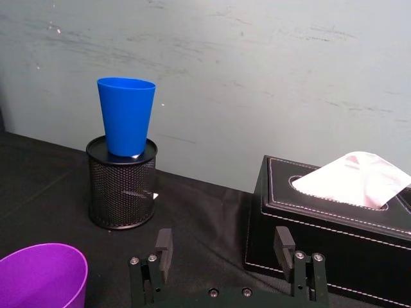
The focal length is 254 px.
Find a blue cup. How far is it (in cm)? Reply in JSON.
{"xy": [126, 115], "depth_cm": 26.9}
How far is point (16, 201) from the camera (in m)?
0.336
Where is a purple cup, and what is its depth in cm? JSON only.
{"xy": [41, 277], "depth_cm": 19.5}
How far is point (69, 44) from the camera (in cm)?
70.1
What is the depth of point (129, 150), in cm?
29.3
